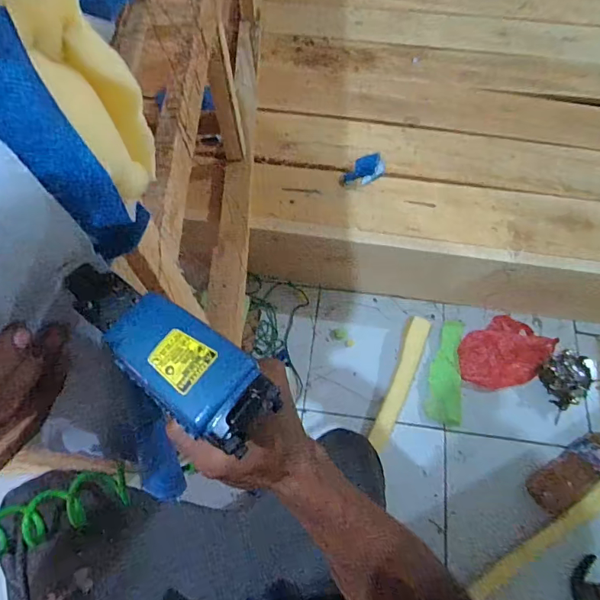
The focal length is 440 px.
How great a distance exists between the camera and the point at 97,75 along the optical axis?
8.06 inches

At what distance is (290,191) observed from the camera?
37.06 inches

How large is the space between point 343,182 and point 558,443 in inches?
26.12

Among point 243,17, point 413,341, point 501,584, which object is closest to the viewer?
point 501,584

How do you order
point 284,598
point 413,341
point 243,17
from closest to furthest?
point 284,598 → point 413,341 → point 243,17

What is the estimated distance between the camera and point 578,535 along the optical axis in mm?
787

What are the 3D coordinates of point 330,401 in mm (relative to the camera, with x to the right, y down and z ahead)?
(65, 212, 918)

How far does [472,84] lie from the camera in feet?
3.541

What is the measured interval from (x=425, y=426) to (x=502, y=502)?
19.1 centimetres

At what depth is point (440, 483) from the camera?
0.843m

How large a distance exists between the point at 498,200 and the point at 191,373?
888 mm

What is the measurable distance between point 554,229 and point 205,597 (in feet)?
2.910

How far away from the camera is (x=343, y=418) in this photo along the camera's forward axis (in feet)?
2.947

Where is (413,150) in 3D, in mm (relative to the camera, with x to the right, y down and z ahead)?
(252, -333, 974)

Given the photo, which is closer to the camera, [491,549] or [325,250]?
[491,549]

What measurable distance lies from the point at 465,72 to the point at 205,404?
117.5 centimetres

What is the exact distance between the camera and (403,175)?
0.954 metres

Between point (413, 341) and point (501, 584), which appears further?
point (413, 341)

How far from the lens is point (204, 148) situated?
0.985 m

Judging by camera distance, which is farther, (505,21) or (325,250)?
(505,21)

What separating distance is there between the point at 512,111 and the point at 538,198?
0.797ft

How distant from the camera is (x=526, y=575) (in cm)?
78.0

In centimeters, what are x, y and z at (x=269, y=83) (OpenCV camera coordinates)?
(-7.3, -52.7, 106.6)
